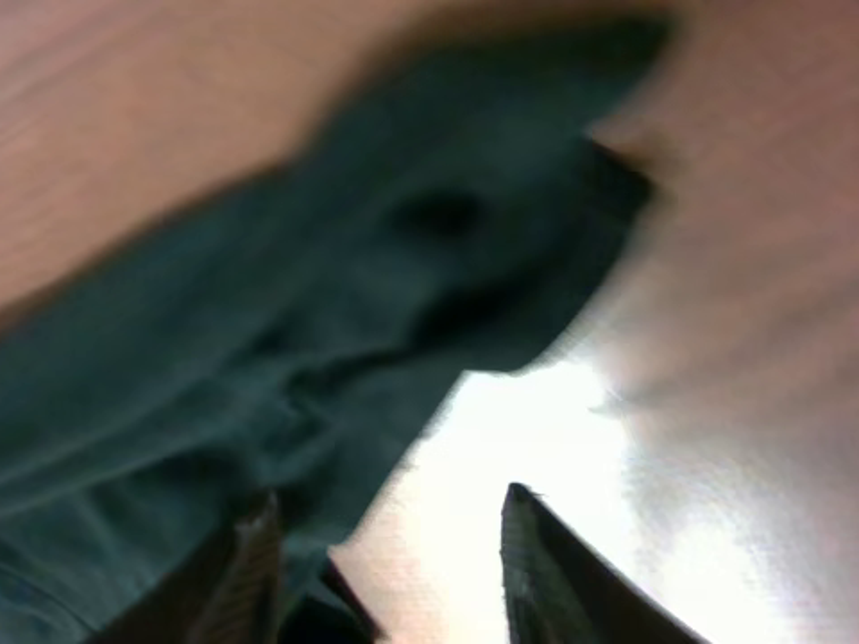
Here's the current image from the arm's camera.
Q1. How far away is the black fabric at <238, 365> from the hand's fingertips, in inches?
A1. ~6.2in

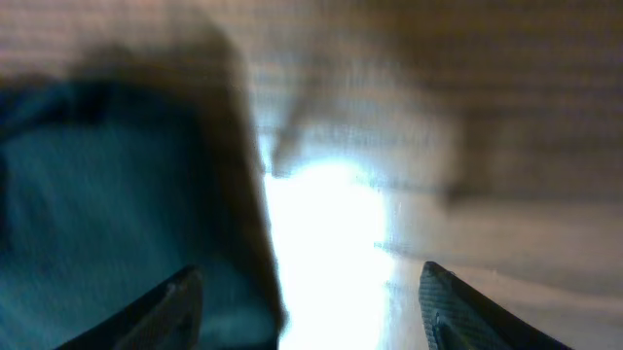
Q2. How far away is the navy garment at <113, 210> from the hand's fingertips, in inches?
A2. ~3.3in

